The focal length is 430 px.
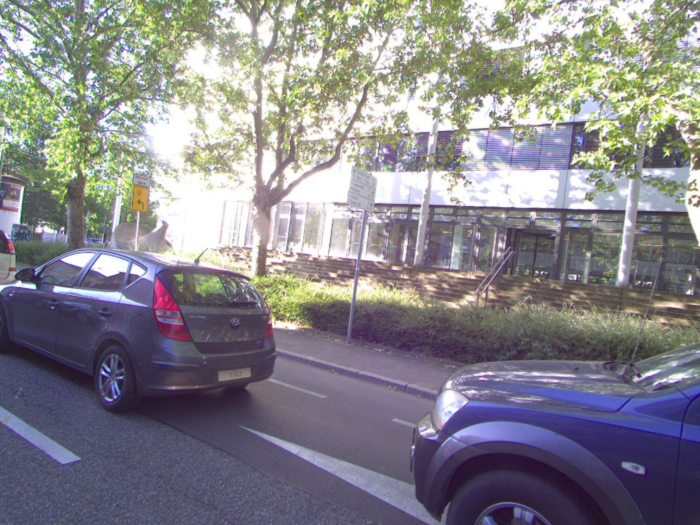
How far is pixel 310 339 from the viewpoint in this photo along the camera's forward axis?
361 inches

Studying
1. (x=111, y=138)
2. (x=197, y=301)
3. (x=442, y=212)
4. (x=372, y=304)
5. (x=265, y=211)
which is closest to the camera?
(x=197, y=301)

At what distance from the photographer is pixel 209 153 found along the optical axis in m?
11.6

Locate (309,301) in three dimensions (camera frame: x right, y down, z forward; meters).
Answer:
(-0.97, 0.91, 10.36)

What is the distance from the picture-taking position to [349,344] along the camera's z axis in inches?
360

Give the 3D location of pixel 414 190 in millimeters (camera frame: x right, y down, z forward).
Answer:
(3430, -3693, 23008)

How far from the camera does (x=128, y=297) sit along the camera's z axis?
409 centimetres

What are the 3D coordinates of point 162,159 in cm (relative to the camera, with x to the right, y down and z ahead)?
(-856, -450, 1978)

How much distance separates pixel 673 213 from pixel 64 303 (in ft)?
67.2

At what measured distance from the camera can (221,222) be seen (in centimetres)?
3101

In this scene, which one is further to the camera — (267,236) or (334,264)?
(334,264)

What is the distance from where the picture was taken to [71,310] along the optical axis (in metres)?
4.44

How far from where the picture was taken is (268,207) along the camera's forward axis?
11.9 meters

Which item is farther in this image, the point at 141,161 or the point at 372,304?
the point at 141,161

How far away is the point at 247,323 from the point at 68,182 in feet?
62.5

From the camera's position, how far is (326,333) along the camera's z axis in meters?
9.78

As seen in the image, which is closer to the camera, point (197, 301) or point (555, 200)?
point (197, 301)

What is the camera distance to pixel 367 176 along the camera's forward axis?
909 cm

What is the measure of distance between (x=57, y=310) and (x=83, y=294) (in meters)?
0.32

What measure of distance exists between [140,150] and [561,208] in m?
19.0

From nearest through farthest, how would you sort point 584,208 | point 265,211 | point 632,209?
point 265,211 → point 632,209 → point 584,208

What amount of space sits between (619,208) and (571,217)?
5360 millimetres

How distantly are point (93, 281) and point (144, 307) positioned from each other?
131 centimetres
